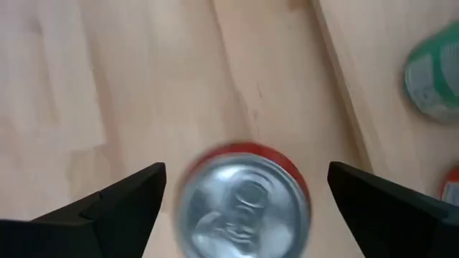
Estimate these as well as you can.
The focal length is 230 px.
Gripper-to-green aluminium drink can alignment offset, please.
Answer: Right: 12.0 cm, up: 4.2 cm.
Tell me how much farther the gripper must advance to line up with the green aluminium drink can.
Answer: 5.6 cm.
